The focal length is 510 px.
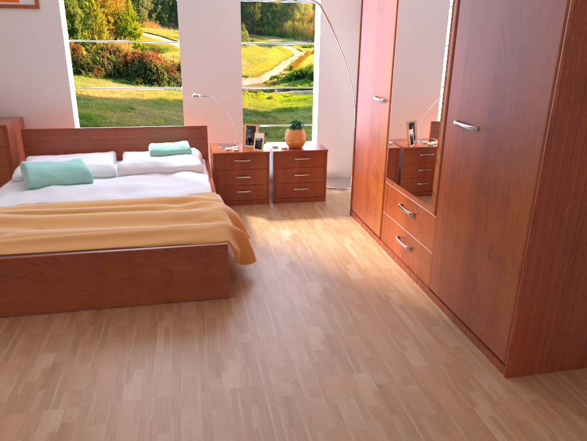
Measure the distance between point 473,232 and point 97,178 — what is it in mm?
2615

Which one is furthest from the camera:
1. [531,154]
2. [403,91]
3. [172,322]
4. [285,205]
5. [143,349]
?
[285,205]

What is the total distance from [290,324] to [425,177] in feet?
3.29

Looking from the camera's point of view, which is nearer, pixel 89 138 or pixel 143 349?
pixel 143 349

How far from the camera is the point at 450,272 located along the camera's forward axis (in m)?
2.38

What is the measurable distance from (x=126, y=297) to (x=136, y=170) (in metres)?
1.41

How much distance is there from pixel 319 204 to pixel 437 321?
6.06 feet

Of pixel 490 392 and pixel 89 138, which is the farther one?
pixel 89 138

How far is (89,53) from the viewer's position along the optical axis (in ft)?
19.4

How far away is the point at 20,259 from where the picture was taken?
90.7 inches

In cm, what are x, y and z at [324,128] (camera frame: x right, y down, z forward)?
(28, -84, 468)

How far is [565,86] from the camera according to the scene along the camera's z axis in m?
1.63

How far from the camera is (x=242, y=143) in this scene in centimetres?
422

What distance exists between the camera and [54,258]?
7.66 ft

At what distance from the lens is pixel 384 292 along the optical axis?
266cm

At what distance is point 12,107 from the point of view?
4.10 meters

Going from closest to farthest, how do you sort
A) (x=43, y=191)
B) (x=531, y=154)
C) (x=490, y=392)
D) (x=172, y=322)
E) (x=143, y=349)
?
(x=531, y=154)
(x=490, y=392)
(x=143, y=349)
(x=172, y=322)
(x=43, y=191)

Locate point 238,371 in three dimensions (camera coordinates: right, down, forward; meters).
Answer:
(-0.22, 0.60, 2.02)

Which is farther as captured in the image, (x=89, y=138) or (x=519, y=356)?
(x=89, y=138)

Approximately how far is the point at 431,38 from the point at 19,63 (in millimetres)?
3257

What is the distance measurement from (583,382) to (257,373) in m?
1.27

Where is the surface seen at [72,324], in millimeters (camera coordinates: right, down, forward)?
(-1011, 476, 2325)

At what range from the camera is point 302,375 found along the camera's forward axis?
1993mm
